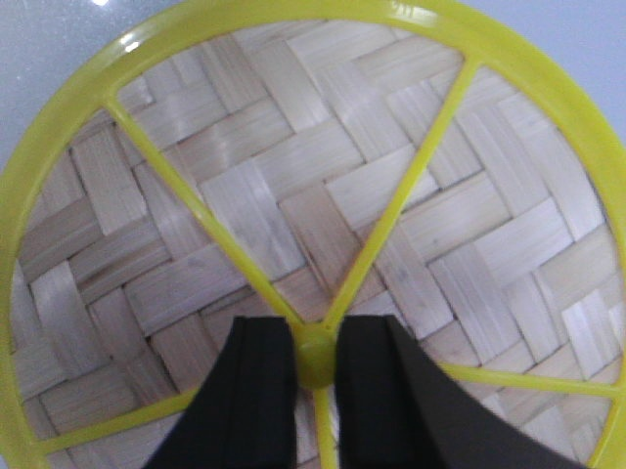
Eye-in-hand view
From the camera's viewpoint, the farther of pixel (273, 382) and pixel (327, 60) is pixel (327, 60).
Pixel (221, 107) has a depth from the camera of 0.143 meters.
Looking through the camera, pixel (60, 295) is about 0.146 meters away.
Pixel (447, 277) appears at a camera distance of 0.137 meters.
